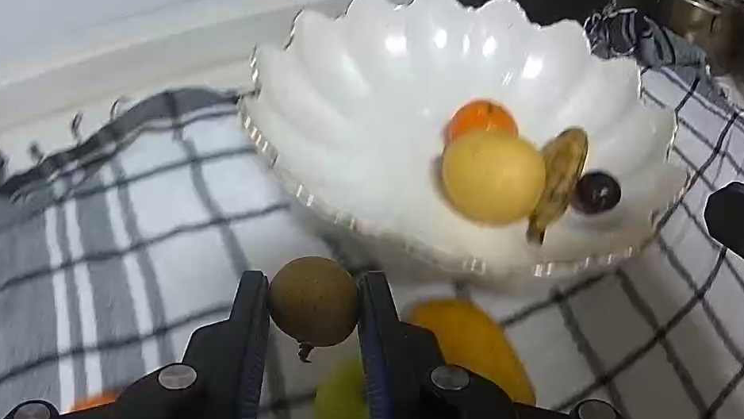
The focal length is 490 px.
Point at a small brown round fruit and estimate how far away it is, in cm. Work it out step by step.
Location: (311, 290)
Edge pixels: (287, 264), (342, 340)
Apparent size = sqrt((342 - 287)**2 + (340 - 264)**2) = 94 px
True size ~ 2.3 cm
Depth = focal length * true size / apparent size = 490 * 2.3 / 94 = 12.0 cm
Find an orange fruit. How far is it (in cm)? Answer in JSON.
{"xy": [483, 115], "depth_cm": 30.1}
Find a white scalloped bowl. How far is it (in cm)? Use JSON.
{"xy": [347, 112], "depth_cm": 36.0}
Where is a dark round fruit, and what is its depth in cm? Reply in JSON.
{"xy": [597, 190], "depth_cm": 26.5}
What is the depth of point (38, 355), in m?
0.224
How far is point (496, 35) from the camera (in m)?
0.379
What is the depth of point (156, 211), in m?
0.305
